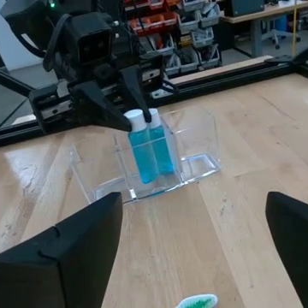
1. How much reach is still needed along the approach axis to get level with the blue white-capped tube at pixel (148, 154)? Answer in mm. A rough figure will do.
217
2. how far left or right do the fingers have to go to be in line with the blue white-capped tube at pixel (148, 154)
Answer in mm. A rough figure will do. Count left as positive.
34
